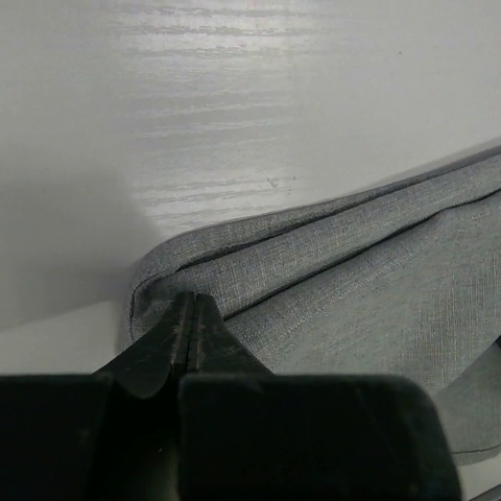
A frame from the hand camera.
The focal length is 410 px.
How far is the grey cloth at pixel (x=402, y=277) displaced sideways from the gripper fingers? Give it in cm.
Right by 9.6 centimetres.
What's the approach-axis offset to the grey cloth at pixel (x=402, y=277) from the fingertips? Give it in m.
0.032 metres.
